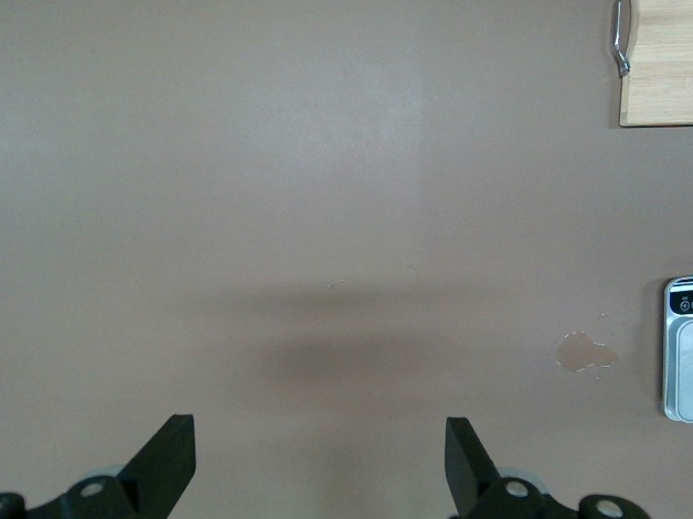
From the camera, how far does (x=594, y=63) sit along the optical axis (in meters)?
0.535

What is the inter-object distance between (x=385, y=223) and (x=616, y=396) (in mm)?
413

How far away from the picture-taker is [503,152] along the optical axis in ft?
1.814

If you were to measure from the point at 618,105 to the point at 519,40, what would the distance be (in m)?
0.153

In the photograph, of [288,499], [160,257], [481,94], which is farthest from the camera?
[288,499]

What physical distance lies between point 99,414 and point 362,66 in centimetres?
60.7

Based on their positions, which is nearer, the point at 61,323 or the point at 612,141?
the point at 612,141

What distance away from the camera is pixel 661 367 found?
59.1cm

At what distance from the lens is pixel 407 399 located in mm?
604

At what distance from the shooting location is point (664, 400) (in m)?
0.582

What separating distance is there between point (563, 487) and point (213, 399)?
1.737ft

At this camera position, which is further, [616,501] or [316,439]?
[316,439]

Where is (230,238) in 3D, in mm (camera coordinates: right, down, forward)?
(-156, -28, 575)

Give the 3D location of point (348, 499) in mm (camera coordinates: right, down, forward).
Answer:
(2, 359, 629)

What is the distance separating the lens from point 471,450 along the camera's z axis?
12.3cm

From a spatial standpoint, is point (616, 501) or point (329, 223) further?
point (329, 223)

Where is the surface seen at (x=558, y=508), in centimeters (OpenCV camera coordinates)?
(5.2, 6.2, 10.3)

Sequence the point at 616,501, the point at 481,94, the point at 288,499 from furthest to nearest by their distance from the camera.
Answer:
the point at 288,499 > the point at 481,94 > the point at 616,501

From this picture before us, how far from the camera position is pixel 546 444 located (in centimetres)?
61.1

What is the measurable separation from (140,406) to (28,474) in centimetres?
20.7

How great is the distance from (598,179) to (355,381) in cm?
42.4

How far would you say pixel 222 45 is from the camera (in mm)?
539

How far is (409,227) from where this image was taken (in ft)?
1.867
